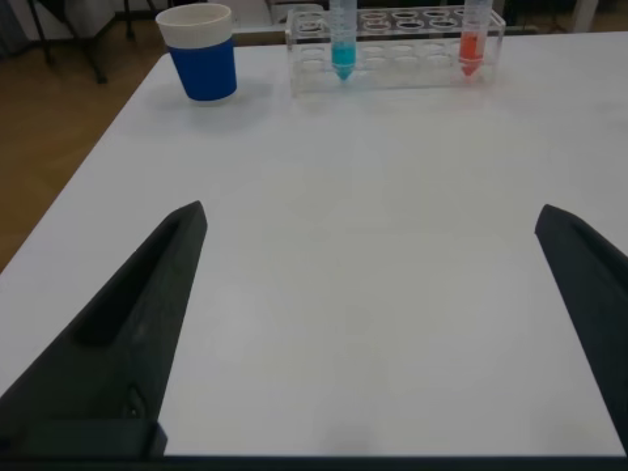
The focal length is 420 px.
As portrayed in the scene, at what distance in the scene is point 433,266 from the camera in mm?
295

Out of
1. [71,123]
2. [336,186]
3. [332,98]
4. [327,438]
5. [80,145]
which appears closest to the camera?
[327,438]

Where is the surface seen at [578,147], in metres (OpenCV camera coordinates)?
(0.255, -0.085, 0.389)

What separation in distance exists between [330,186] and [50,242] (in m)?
0.228

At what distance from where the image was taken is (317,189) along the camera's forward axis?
369 mm

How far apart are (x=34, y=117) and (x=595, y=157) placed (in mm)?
2401

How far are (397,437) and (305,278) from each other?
121mm

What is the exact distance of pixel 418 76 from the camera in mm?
499

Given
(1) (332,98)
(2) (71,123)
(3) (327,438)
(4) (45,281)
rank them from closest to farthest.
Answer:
(3) (327,438) → (4) (45,281) → (1) (332,98) → (2) (71,123)

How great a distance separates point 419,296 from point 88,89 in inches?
98.56

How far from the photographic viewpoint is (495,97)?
1.544 ft

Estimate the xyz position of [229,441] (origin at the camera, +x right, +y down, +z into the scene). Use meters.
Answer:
(-0.043, 0.107, 0.221)

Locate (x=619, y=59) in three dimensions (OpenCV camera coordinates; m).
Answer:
(0.402, -0.232, 0.527)

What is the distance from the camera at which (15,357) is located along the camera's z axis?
10.57 inches

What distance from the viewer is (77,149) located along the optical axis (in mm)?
1852

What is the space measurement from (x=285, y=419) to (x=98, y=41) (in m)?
3.252

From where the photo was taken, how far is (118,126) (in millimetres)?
469

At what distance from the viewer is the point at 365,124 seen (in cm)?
44.0

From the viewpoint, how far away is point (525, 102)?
1.498ft

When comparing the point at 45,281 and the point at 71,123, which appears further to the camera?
the point at 71,123

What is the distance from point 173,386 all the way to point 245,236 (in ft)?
0.407

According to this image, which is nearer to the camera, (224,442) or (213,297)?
(224,442)

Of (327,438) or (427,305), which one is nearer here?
(327,438)
